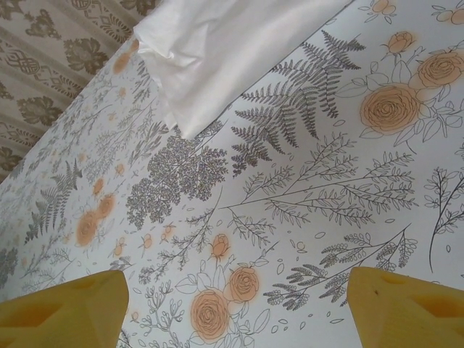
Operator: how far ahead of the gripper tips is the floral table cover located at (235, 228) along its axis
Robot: Approximately 133 mm
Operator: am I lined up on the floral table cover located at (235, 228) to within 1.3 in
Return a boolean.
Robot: False
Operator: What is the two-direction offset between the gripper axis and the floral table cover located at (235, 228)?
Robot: 1 mm to the right, 75 mm down
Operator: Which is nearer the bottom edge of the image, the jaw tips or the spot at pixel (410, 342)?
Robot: The spot at pixel (410, 342)
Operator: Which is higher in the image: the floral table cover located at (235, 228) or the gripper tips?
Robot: The floral table cover located at (235, 228)
